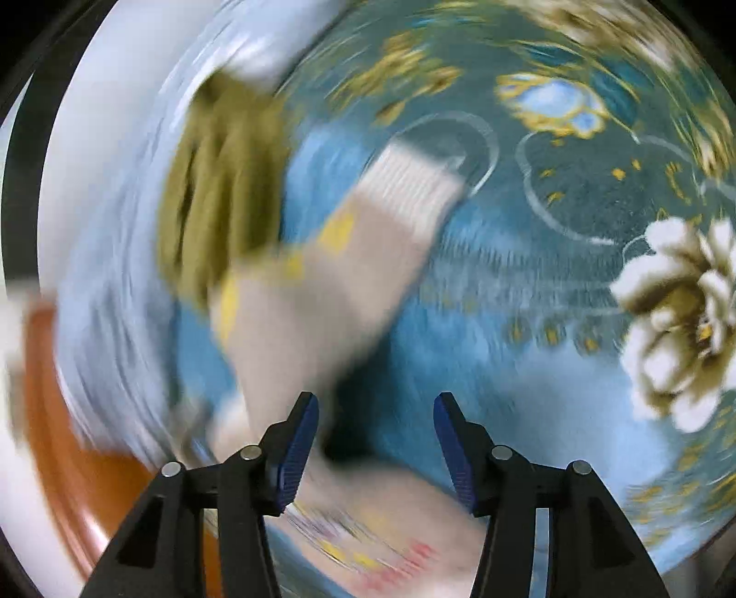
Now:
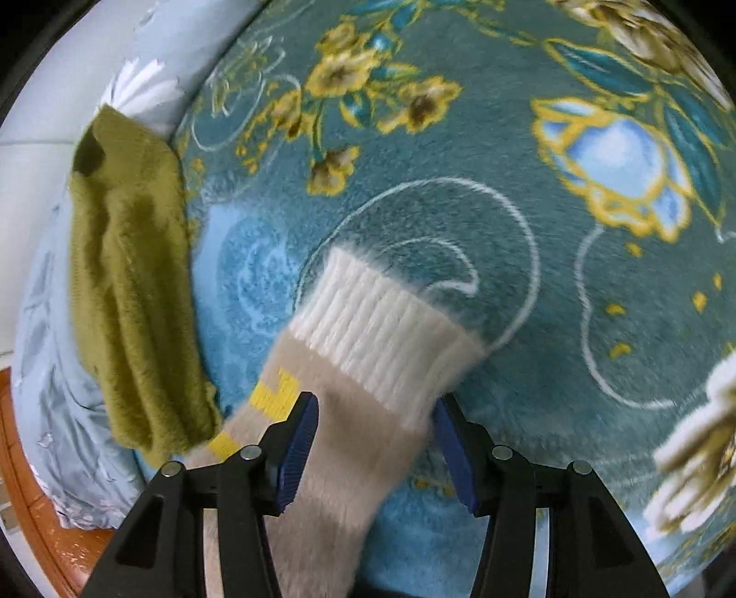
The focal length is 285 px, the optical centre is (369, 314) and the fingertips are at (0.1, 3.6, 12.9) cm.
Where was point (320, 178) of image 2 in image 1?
[380, 118]
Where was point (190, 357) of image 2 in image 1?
[272, 227]
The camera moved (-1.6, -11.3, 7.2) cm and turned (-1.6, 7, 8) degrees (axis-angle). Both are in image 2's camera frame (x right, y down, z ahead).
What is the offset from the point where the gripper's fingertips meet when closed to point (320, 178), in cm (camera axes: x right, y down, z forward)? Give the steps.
Same point in image 1: (380, 118)
Lens distortion: too large to triangulate
Estimated depth ~ 13.7 cm
Right of the camera ~ -2.6 cm
Down from the camera ~ -7.2 cm
From the fingertips = (right, down, depth) - fingertips = (-2.6, -7.2, 13.7) - (0.1, 3.6, 12.9) = (-2.7, -10.8, 0.8) cm
Between the fingers? no
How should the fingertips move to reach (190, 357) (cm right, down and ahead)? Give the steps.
Same point in image 1: (272, 227)
Lens distortion: too large to triangulate
Estimated depth ~ 19.3 cm
Right of the camera ~ -14.3 cm
Down from the camera ~ 3.4 cm
From the fingertips = (right, down, depth) - fingertips = (-14.3, 3.4, 19.3) - (0.1, 3.6, 12.9) = (-14.4, -0.2, 6.4) cm
Between the fingers? no
